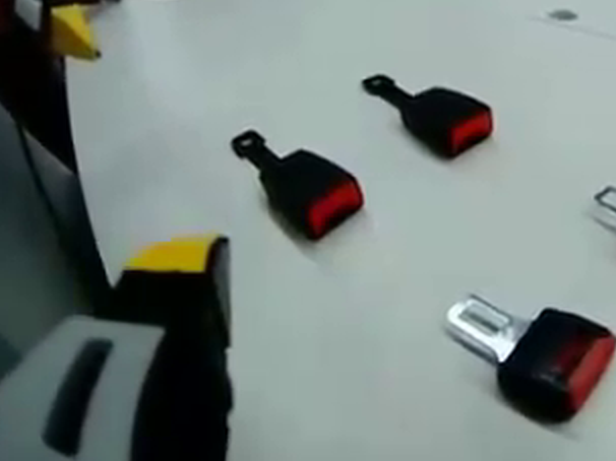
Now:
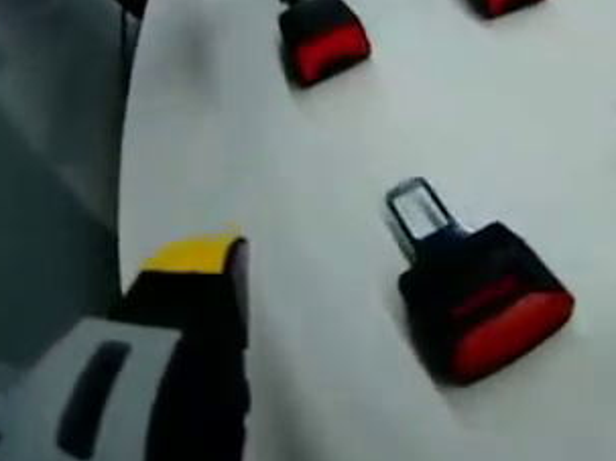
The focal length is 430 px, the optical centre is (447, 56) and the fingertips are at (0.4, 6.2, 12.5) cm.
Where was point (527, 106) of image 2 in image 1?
[513, 225]
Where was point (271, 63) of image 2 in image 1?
[264, 220]
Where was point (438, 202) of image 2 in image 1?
[492, 307]
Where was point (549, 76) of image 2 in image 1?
[519, 198]
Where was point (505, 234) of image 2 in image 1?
[557, 313]
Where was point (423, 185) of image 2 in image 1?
[475, 298]
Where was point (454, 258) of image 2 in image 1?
[531, 336]
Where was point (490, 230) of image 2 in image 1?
[545, 314]
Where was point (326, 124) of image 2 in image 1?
[349, 271]
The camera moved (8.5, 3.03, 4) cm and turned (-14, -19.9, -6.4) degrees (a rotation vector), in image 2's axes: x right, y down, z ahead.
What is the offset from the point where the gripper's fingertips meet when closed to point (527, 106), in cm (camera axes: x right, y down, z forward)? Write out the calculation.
In image 1: (513, 225)
Lens distortion: small
Corrected for the turn = (513, 225) rotated by (14, 19.9, 6.4) degrees = (656, 138)
Shift in x = 656 - 527 = 129 px
Pixels from centre = 656 - 447 = 209 px
Depth = (focal length × move right - pixels from centre × move ahead) / shift = (430 × 8.5 - 209 × 4) / 129 = (3655 - 836) / 129 = 2819 / 129 = 21.9 cm
Right of the camera = (x - centre x) × depth / focal length = (527 - 447) × 21.9 / 430 = 4.1 cm
Down from the camera = (y - centre y) × depth / focal length = (106 - 56) × 21.9 / 430 = 2.5 cm
From the fingertips = (right, down, depth) - fingertips = (4.1, 2.5, 21.9) - (0.4, 6.2, 12.5) = (3.7, -3.7, 9.4) cm
Between the fingers? no
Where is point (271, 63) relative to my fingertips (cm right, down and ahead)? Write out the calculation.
In image 1: (264, 220)
Lens distortion: too large to triangulate
Depth ≈ 28.2 cm
Right of the camera ≈ -12.3 cm
Down from the camera ≈ 0.5 cm
From the fingertips = (right, down, depth) - fingertips = (-12.3, 0.5, 28.2) - (0.4, 6.2, 12.5) = (-12.7, -5.7, 15.7) cm
Between the fingers? no
